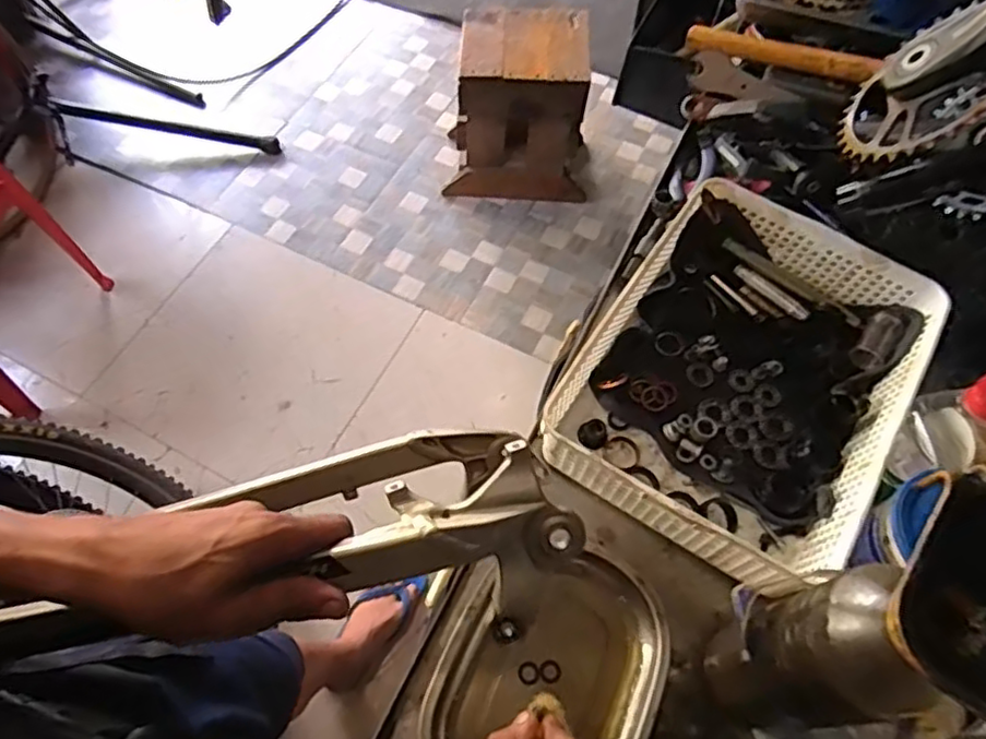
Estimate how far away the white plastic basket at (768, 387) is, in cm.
61.9
